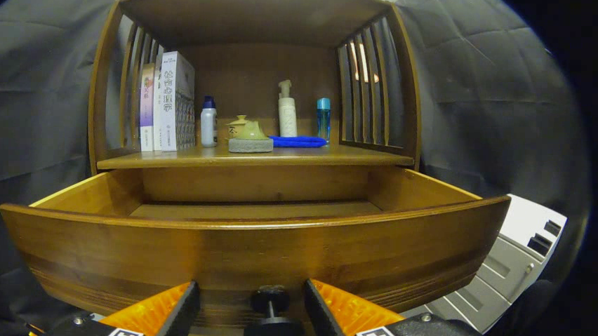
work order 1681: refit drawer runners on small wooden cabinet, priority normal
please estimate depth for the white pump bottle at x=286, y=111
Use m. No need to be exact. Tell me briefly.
0.58 m.
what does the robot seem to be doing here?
opening or closing a drawer
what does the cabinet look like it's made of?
it looks like it's made of brown, varnished wood.
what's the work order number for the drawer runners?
work order 1681
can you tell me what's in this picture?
a wooden cabinet with an open, empty-looking drawer, books and bottles on the shelf above it, and orange gripper fingers in front.
